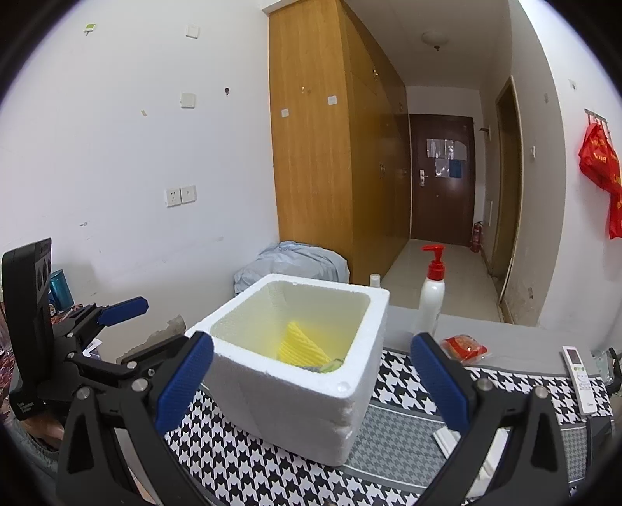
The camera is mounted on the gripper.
- shallower of point (x=437, y=186) and point (x=329, y=306): Point (x=329, y=306)
- less depth (point (x=215, y=174) vs point (x=481, y=311)): Point (x=215, y=174)
- depth to point (x=358, y=229): 1.56m
- far object point (x=452, y=313) vs point (x=166, y=245): Point (x=452, y=313)
